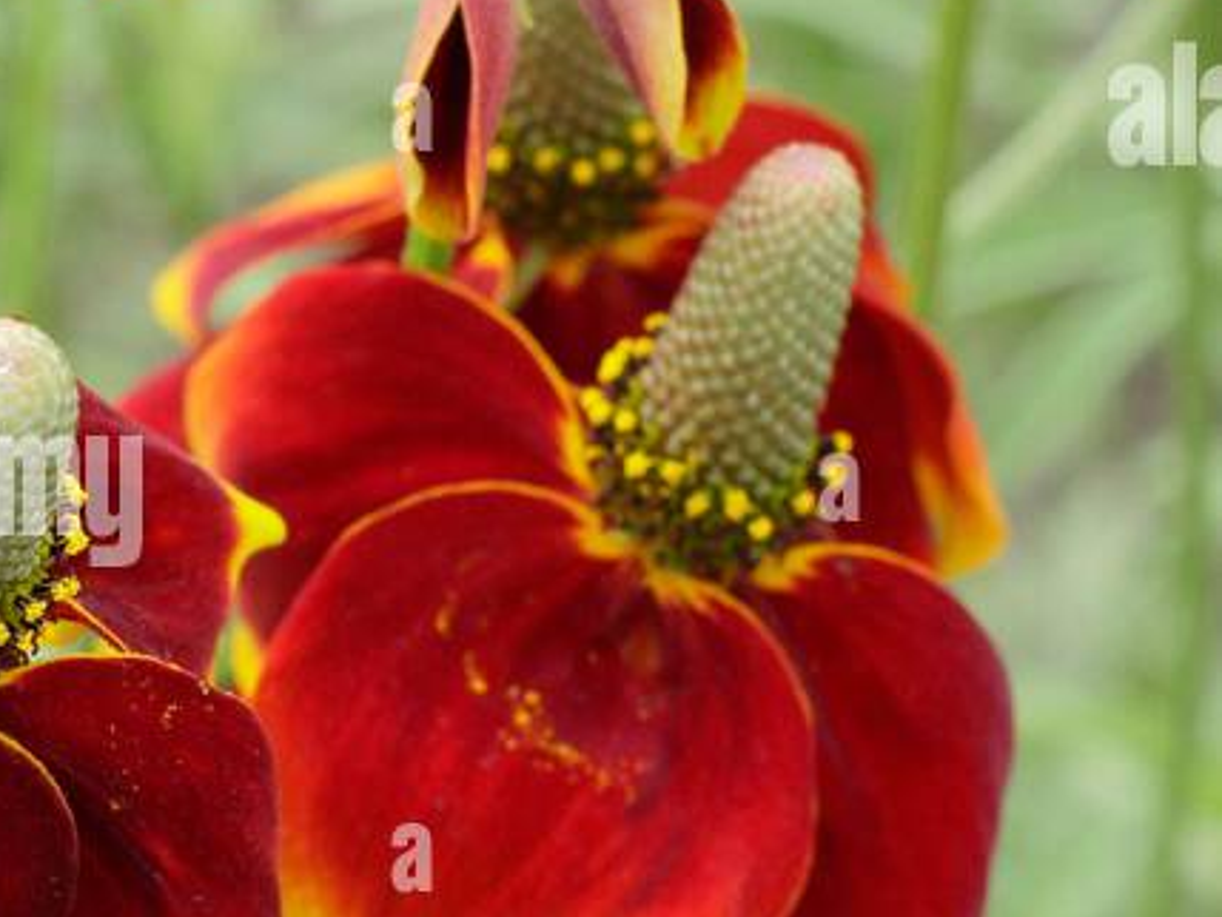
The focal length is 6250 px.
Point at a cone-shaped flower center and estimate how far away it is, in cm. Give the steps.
Position in the image: (736, 377)
Edge pixels: (665, 562), (818, 146)
Apparent size = √((818 - 665)² + (562 - 146)²) = 443 px
True size ≈ 2.1 cm
Depth = focal length × true size / apparent size = 6250 × 2.1 / 443 = 29.6 cm
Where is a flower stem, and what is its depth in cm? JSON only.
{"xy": [958, 15], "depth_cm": 33.8}
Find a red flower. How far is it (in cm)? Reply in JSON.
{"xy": [605, 662], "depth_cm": 29.5}
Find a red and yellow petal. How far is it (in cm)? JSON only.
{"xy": [890, 807], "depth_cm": 30.1}
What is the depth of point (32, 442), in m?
0.258
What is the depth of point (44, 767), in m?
0.270
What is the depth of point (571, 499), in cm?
29.9
